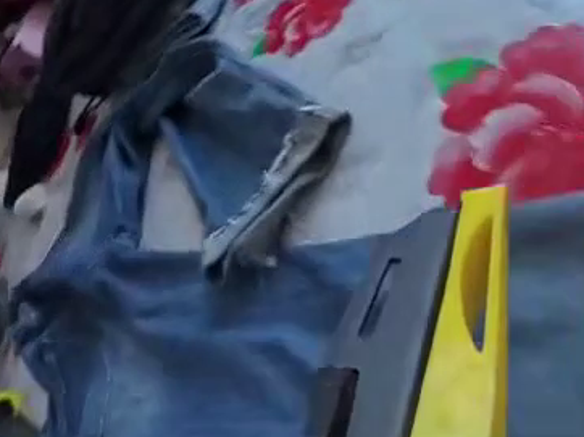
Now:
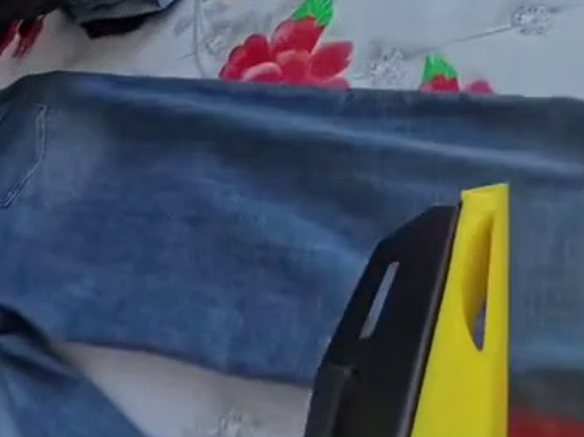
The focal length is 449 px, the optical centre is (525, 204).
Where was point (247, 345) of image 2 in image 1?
[334, 118]
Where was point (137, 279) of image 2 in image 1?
[241, 154]
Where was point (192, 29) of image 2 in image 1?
[231, 30]
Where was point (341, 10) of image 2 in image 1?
out of view
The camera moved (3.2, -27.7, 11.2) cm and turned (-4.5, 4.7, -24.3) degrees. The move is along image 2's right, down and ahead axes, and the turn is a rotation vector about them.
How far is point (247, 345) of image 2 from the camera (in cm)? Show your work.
Same point in image 1: (334, 118)
Lens distortion: too large to triangulate
Depth ≈ 25.9 cm
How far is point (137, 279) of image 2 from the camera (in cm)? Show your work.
Same point in image 1: (241, 154)
Lens distortion: too large to triangulate
Depth ≈ 28.5 cm
